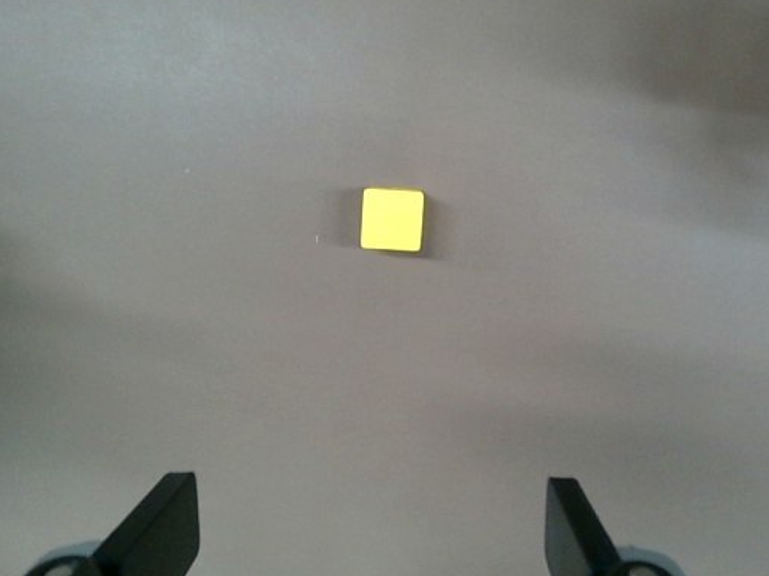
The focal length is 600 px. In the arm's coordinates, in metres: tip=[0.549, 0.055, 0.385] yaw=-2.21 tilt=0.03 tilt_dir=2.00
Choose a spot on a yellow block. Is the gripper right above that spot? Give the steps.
Yellow block: pixel (390, 211)
Spot straight below the gripper: (407, 280)
Gap right in the picture ~ -0.013 m
Gap up in the picture ~ 0.065 m
Picture right, in the arm's axes = (cos(yaw), sin(yaw)) = (cos(-2.21), sin(-2.21)) = (-0.597, -0.803)
Picture up, in the arm's axes = (-sin(yaw), cos(yaw)) = (0.803, -0.597)
Move = gap right * picture right + gap up * picture up = -0.013 * (-0.597, -0.803) + 0.065 * (0.803, -0.597) = (0.060, -0.028) m
Target = tip + move = (0.549, 0.055) + (0.060, -0.028) = (0.609, 0.027) m
Distance to move = sqrt(0.060**2 + (-0.028)**2) = 0.066 m
Lined up (within 0.02 m)? 0.066 >= 0.02, so no
